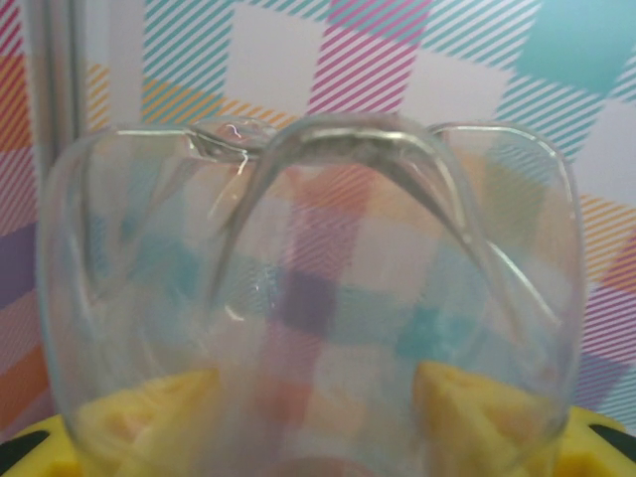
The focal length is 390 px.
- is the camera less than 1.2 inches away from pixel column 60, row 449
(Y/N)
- N
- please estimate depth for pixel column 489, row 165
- roughly 14.8 inches
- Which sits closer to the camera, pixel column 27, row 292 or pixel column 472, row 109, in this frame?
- pixel column 472, row 109
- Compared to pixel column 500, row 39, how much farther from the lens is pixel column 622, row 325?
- roughly 3.8 inches
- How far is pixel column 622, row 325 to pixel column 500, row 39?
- roughly 13.4 inches
